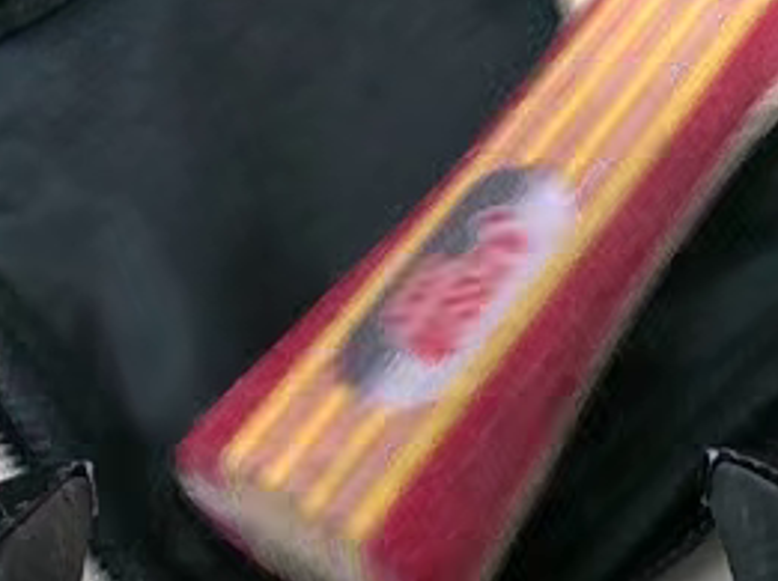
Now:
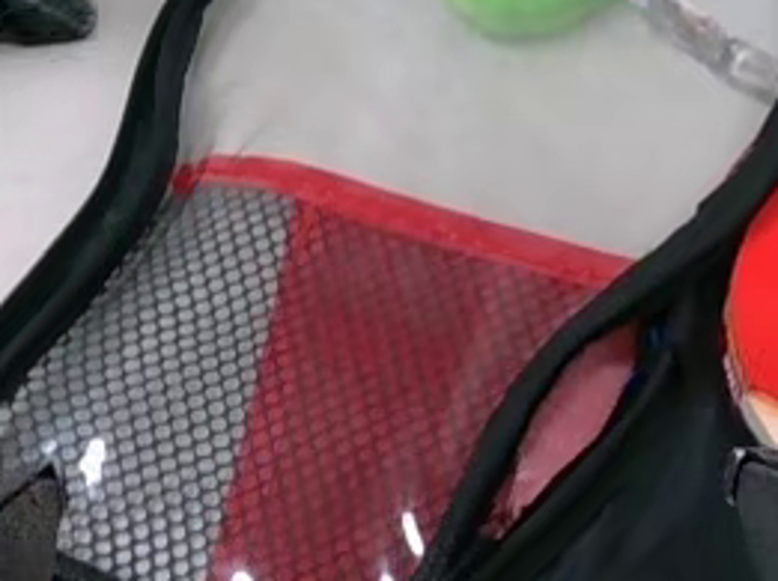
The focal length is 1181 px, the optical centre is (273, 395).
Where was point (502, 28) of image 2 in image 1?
out of view
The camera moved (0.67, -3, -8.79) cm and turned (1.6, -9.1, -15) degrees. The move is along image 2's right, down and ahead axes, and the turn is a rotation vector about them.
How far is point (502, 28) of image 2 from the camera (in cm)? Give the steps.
Same point in image 1: out of view, so can't triangulate
Depth ≈ 32.4 cm
